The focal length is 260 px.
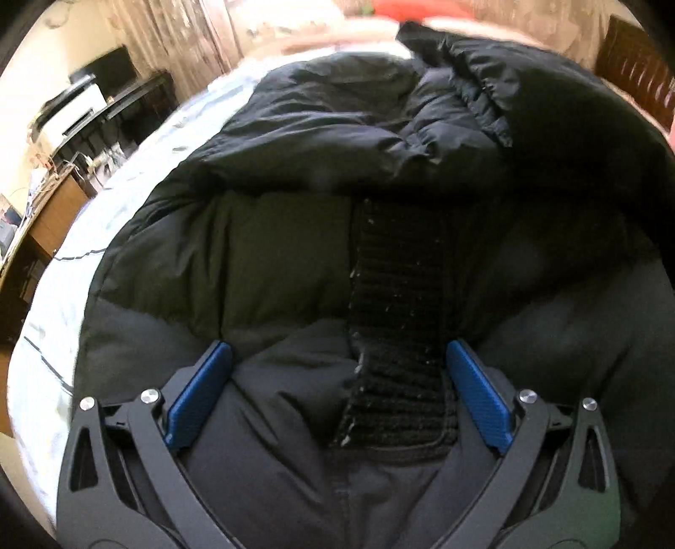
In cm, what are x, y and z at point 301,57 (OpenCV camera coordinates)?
(-11.8, -69.3, 63.2)

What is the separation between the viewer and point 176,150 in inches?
11.17

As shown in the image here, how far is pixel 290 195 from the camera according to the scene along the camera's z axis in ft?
0.380

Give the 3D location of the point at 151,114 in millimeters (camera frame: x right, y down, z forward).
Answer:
(-1128, -939, 1056)

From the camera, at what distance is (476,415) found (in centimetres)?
7.1

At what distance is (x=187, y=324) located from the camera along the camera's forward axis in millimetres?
104

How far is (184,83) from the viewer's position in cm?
102.8

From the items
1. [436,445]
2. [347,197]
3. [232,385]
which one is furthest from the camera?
[347,197]

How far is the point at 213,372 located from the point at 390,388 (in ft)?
0.217

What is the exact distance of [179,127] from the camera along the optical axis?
382 millimetres

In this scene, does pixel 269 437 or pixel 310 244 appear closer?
pixel 269 437

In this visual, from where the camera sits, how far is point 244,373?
93 mm

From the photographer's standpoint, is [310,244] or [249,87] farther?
[249,87]

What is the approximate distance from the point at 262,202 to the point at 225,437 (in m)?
0.100

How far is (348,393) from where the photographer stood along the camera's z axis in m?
0.082

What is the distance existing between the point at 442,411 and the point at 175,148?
417mm

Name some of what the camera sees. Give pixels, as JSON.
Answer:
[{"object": "bed", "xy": [63, 287]}, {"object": "knitted band", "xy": [397, 330]}, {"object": "black puffer jacket", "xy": [338, 139]}]

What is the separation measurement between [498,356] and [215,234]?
0.135m
